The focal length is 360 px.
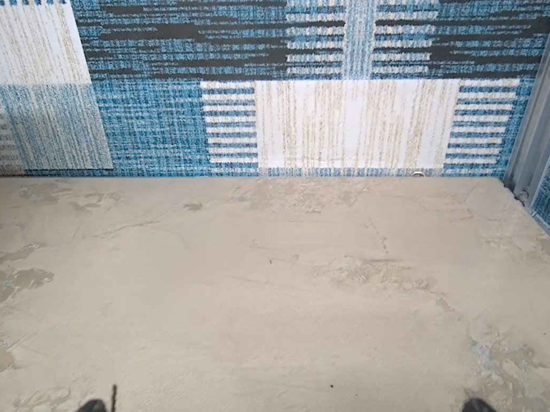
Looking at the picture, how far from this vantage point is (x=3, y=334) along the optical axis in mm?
272

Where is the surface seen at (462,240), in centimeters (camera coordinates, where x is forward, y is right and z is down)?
(34.6, 18.5, 3.3)

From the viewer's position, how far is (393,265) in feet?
1.05

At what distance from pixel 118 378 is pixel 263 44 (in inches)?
14.30

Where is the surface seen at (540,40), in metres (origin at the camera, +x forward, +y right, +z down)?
(0.409, 0.306, -0.177)

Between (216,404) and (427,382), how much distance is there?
0.14 metres

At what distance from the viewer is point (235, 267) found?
0.33m

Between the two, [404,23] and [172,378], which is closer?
[172,378]

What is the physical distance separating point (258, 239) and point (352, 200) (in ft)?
0.41

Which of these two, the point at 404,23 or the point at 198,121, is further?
the point at 198,121

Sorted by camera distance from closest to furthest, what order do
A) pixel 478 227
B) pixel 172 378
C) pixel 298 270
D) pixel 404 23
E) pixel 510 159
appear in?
1. pixel 172 378
2. pixel 298 270
3. pixel 478 227
4. pixel 404 23
5. pixel 510 159

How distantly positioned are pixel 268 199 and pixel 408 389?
0.25 m

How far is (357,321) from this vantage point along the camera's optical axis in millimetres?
270

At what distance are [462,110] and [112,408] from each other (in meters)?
0.47

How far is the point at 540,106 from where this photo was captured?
0.43m

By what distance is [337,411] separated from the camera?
8.42 inches

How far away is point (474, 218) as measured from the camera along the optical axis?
376 millimetres

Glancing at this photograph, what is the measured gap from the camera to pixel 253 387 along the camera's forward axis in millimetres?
228

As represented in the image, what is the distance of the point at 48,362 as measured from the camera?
0.25m

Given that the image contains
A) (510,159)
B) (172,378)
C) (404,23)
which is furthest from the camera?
(510,159)

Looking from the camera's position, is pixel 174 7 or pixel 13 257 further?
pixel 174 7

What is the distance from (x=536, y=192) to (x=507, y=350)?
29.8 cm

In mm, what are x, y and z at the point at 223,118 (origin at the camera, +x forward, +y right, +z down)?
(485, -68, -108)
